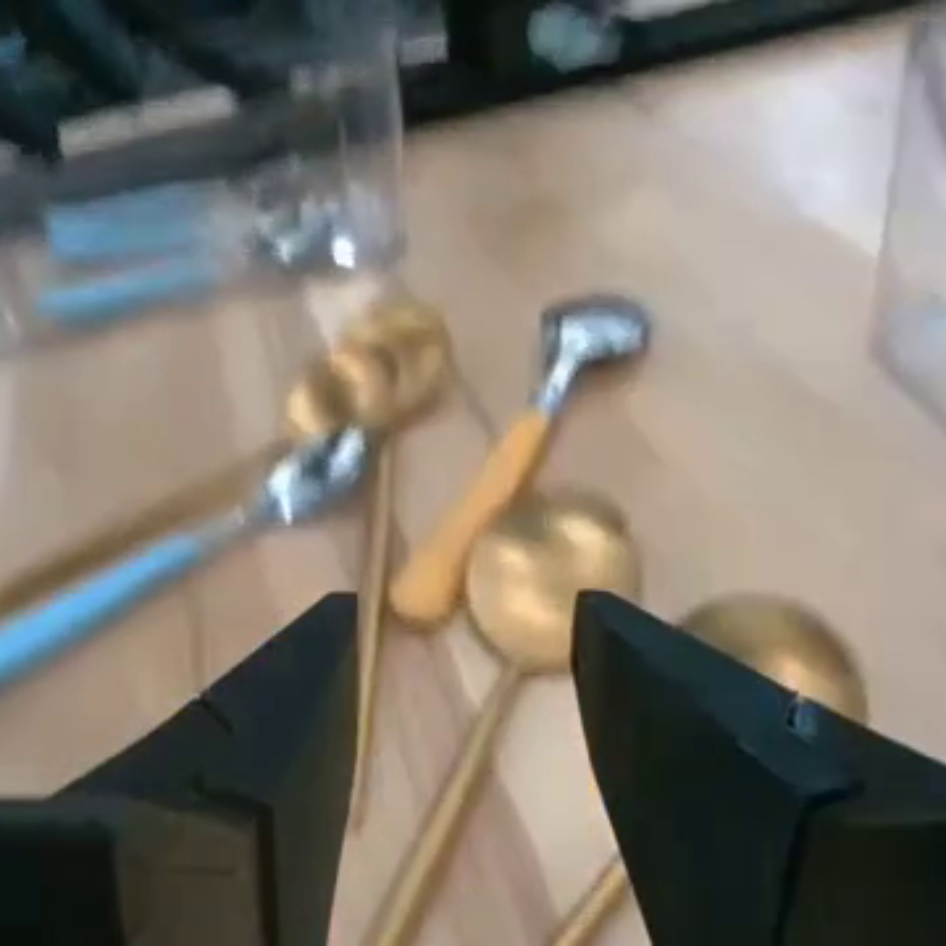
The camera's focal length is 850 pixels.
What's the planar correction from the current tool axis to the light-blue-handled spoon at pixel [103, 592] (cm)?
left 10.1 centimeters / down 7.6 centimeters
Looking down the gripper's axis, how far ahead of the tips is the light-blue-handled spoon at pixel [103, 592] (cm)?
roughly 14.7 centimeters
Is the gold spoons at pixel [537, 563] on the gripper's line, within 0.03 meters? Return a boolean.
false
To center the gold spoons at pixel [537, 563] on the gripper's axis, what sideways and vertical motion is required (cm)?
right 3.2 centimeters / down 5.0 centimeters
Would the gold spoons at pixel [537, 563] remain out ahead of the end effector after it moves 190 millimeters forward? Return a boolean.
false
